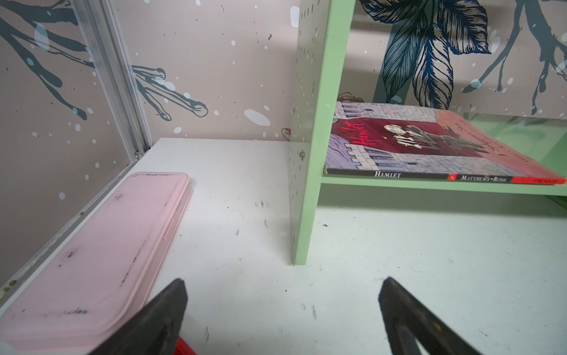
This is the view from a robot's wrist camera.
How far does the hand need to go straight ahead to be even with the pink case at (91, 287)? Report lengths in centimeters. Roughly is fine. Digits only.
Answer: 5
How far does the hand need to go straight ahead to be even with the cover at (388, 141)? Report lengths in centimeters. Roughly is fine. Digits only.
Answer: 12
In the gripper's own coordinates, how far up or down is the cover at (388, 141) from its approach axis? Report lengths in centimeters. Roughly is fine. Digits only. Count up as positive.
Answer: 3
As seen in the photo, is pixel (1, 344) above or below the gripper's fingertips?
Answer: below
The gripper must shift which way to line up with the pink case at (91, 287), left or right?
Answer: left
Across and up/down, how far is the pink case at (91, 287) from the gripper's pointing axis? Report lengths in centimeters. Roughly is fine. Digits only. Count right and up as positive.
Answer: [-16, -7]
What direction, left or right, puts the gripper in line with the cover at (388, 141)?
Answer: right
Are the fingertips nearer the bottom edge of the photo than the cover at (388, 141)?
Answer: yes
